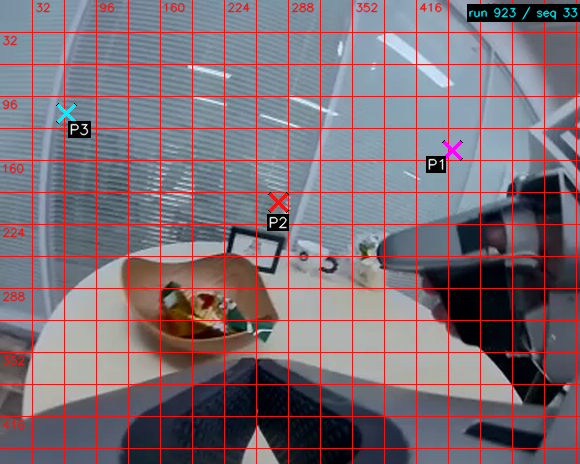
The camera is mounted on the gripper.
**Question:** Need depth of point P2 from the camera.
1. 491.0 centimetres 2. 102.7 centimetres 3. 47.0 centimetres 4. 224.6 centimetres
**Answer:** 2. 102.7 centimetres

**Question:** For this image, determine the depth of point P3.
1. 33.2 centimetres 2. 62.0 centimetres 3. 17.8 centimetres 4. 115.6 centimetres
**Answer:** 2. 62.0 centimetres

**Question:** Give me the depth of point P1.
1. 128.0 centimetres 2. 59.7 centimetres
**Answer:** 1. 128.0 centimetres

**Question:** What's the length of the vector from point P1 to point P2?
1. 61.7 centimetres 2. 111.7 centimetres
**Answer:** 2. 111.7 centimetres

